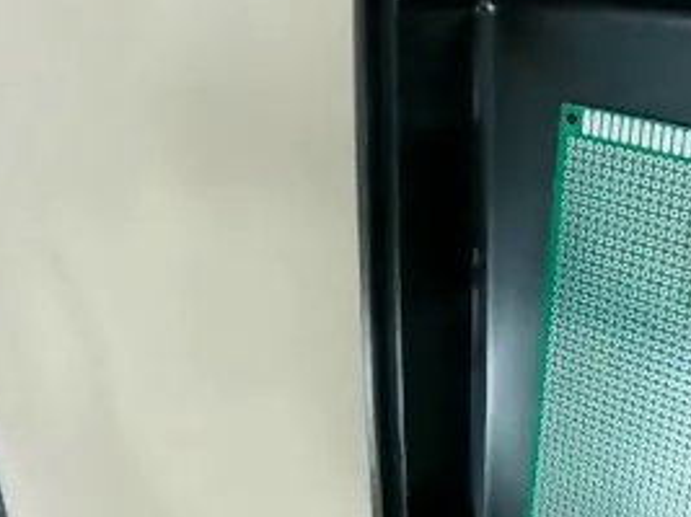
Which is at less depth: point (135, 378) or the tray @ (423, 314)?
The tray @ (423, 314).

Measure the tray @ (423, 314) to point (371, 303), straight line. Measure in inches.
0.6 inches.

Say which is nearer to the lens: point (371, 303) or point (107, 60).
Point (371, 303).

Estimate the distance from the camera to point (443, 73). Measure in inches.
8.2 inches.

How far away from the viewer does point (273, 420) sit? Measure in inches.
12.3 inches.

What's the range from the camera to point (547, 215)? Measure in inches.
8.2 inches.

Does point (275, 295) fall at a range of less than 7 inches from the camera?
No.

